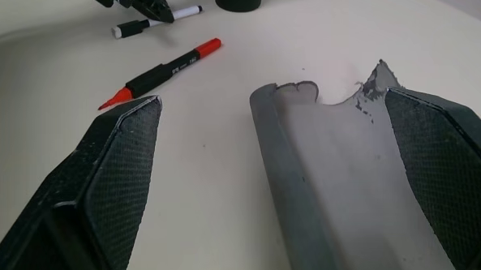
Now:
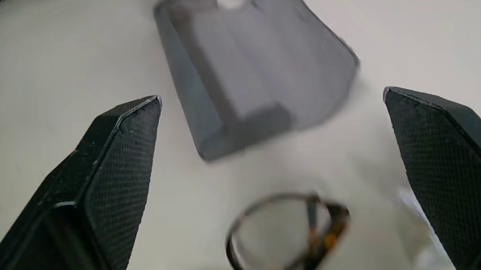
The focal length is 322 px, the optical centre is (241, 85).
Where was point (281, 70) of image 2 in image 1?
[394, 200]
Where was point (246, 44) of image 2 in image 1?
[350, 155]
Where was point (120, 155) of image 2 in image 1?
on the gripper
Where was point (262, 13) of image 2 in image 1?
[367, 118]
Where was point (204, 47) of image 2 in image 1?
[303, 150]
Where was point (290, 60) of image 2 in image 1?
[404, 189]
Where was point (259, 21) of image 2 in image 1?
[363, 127]
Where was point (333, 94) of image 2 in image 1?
hidden
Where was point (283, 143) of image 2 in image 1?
out of view
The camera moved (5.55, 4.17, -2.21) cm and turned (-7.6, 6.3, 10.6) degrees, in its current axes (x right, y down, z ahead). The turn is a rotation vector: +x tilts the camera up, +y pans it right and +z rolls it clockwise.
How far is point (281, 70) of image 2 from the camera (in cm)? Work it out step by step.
In image 1: (394, 200)
Lens distortion: small
With the camera's turn undone = (394, 200) rotated by (7.6, -6.3, -10.6) degrees = (362, 126)
Parallax in x = 362 - 281 = 81 px
Pixels from centre = 362 - 241 = 121 px
Depth = (focal length · move right - pixels from centre · move ahead) / parallax = (322 · 5.55 - 121 · (-2.21)) / 81 = (1787.1 - (-267.41)) / 81 = 2054.51 / 81 = 25.4 cm
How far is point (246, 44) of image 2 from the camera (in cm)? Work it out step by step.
In image 1: (350, 155)
Lens distortion: small
With the camera's turn undone = (350, 155) rotated by (7.6, -6.3, -10.6) degrees = (317, 93)
Parallax in x = 317 - 246 = 71 px
Pixels from centre = 317 - 241 = 76 px
Depth = (focal length · move right - pixels from centre · move ahead) / parallax = (322 · 5.55 - 76 · (-2.21)) / 71 = (1787.1 - (-167.96)) / 71 = 1955.06 / 71 = 27.5 cm
